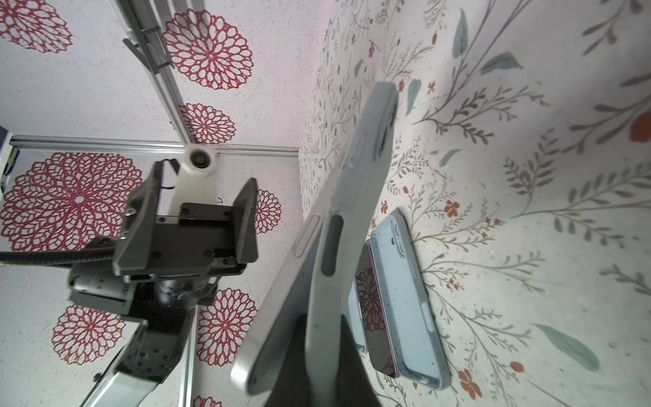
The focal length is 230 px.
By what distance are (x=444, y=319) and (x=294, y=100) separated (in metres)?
0.72

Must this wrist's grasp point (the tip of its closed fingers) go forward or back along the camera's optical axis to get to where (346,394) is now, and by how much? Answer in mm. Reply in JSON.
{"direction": "back", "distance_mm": 37}

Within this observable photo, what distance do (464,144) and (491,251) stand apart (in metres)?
0.07

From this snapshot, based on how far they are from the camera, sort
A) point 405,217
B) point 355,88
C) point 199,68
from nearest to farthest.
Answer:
point 405,217, point 355,88, point 199,68

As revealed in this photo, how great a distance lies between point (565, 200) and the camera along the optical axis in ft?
0.38

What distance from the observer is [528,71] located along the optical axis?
0.13 meters

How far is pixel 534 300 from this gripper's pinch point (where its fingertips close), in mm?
125

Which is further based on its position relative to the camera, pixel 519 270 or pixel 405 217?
pixel 405 217

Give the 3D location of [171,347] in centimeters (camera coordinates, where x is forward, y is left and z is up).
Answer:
(25.6, 17.2, -15.8)

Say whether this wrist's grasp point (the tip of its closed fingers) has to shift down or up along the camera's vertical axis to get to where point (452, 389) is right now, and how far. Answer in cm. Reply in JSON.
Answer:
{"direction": "down", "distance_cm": 9.7}

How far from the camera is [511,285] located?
0.459 ft

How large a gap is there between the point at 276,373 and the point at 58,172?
1.14m

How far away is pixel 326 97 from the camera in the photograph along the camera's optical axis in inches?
20.88

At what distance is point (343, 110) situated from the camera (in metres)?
0.42

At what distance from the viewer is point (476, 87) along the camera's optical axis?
161 mm

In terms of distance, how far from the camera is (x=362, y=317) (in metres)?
0.33

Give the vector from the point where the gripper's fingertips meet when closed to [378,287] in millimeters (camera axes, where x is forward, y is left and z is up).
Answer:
(192, -70, -55)

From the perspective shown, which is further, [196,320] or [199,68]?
[196,320]

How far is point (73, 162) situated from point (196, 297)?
932mm

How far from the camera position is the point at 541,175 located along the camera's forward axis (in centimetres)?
12.4

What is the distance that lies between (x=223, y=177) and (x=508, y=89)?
920mm

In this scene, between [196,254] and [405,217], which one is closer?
[196,254]

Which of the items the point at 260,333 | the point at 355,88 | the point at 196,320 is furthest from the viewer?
the point at 196,320

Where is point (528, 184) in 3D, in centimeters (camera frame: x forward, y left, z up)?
(13.0, -11.8, 0.7)

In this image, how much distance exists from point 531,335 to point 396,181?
0.16m

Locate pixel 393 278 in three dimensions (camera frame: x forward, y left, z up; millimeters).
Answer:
(265, -82, -88)

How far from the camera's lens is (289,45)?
59.0cm
